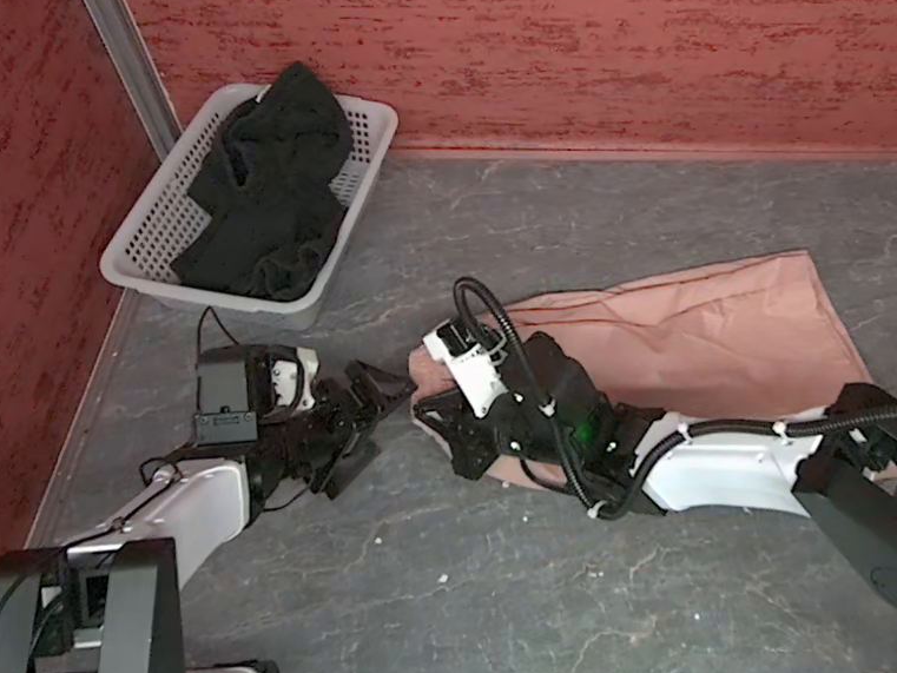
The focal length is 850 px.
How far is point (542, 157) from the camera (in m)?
1.25
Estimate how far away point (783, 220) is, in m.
1.17
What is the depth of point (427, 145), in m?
1.26
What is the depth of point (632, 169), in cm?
122.9
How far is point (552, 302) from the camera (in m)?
1.04
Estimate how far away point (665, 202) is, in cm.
119.1
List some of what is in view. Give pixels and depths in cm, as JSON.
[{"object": "black shorts in basket", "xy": [284, 149], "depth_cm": 110.8}, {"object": "white perforated plastic basket", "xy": [369, 124], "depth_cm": 116.3}]
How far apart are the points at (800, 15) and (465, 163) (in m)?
0.50
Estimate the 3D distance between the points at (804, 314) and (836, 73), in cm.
34.1
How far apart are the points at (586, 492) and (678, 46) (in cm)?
63.5
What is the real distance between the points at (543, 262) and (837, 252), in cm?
39.2
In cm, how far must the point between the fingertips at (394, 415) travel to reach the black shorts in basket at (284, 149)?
40.5
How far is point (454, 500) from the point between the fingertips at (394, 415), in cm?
11.1
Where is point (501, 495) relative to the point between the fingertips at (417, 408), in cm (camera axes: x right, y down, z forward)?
8.3, 10.3, 4.6
